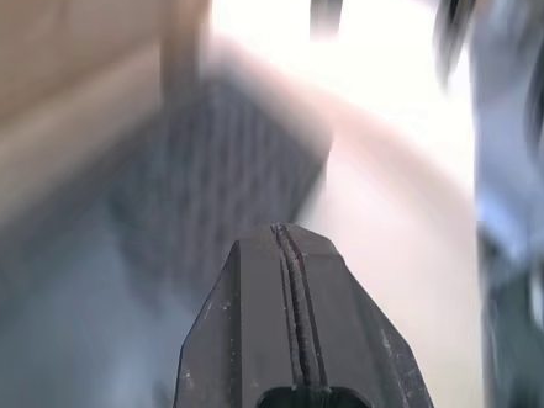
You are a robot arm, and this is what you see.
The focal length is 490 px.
In this image, the depth of the spot at pixel (336, 322) is roughly 66 mm.
The straight-line distance between the spot at pixel (394, 379) and the spot at pixel (336, 322) is 10 mm.
Looking through the camera, the spot at pixel (394, 379) is about 61 mm away.
The depth of the spot at pixel (482, 383) is 256 mm.
Looking through the camera, the spot at pixel (94, 253) is about 175 mm away.
